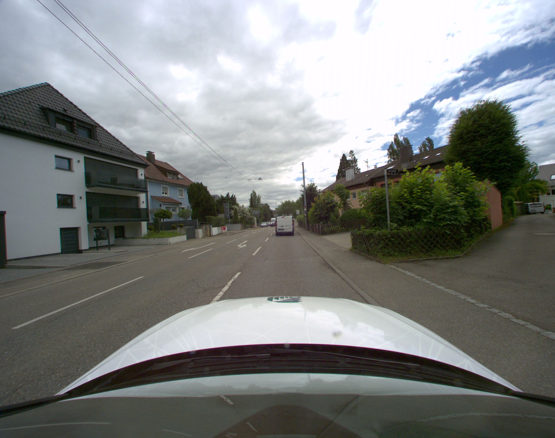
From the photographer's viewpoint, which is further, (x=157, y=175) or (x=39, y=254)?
(x=157, y=175)

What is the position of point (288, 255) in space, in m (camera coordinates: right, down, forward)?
(0.30, 1.61, 8.92)

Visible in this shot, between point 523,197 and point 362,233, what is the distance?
4662 centimetres

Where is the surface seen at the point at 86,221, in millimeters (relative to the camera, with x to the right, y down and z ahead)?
(-14510, 278, 15429)

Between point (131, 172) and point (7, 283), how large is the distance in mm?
15240

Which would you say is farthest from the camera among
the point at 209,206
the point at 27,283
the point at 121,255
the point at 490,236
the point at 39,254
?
the point at 209,206

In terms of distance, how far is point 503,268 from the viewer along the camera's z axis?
15.8 ft

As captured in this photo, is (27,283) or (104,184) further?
(104,184)

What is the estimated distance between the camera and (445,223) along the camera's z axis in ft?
22.3

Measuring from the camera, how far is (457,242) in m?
6.94

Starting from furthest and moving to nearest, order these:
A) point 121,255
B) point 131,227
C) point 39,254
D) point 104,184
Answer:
1. point 131,227
2. point 104,184
3. point 39,254
4. point 121,255

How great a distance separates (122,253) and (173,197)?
19.7 m

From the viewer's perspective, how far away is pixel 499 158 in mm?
15987

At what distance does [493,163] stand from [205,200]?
1175 inches

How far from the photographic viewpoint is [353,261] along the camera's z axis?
22.8 feet

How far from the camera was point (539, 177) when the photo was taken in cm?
4286

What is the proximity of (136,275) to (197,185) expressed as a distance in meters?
24.5

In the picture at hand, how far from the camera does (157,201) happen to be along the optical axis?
26.6 meters

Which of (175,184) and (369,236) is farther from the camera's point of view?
(175,184)

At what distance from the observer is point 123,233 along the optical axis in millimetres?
19454

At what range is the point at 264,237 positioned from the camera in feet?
63.0

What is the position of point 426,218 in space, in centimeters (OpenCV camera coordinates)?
(504, 3, 720)

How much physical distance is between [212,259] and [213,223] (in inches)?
729
